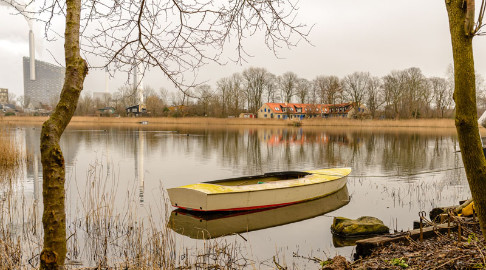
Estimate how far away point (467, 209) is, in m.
6.664
